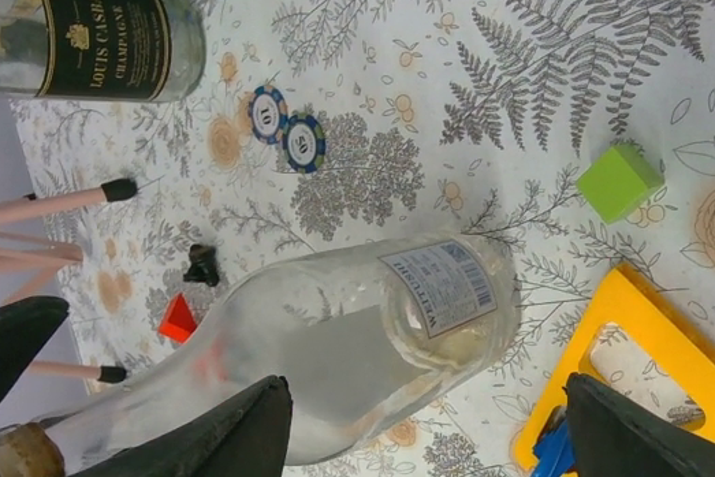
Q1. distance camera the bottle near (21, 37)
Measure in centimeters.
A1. 34.3 cm

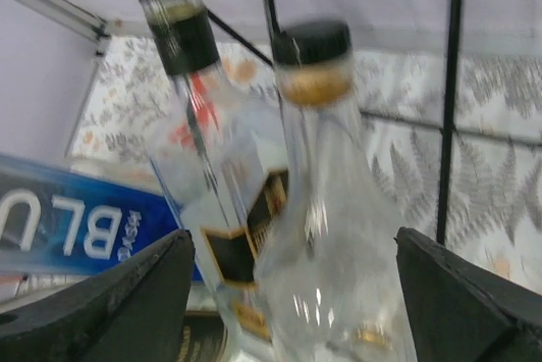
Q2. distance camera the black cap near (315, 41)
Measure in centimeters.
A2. 15.1 cm

